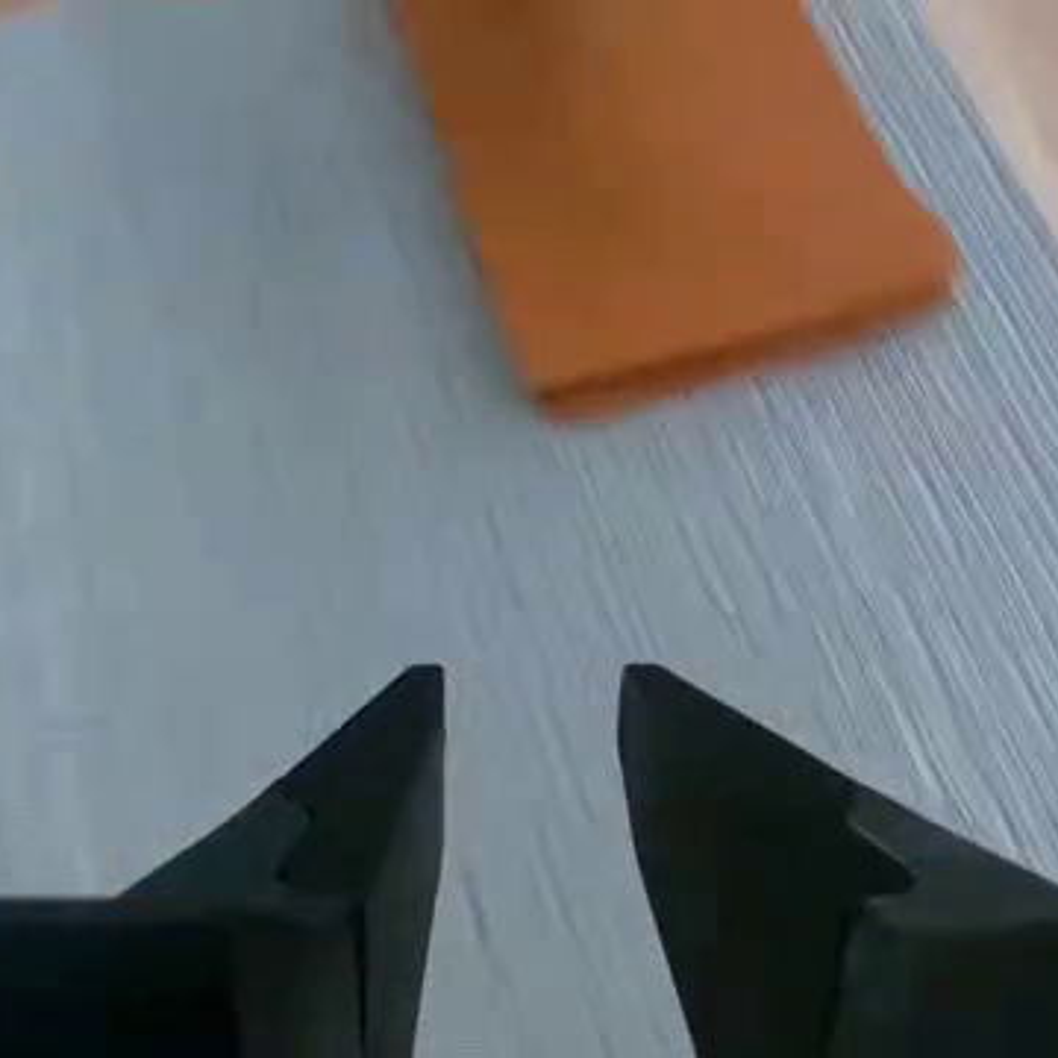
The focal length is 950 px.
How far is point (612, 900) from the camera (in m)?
0.227
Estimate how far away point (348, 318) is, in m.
0.283
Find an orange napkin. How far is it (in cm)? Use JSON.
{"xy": [706, 233], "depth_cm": 26.5}
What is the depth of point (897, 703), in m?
0.240
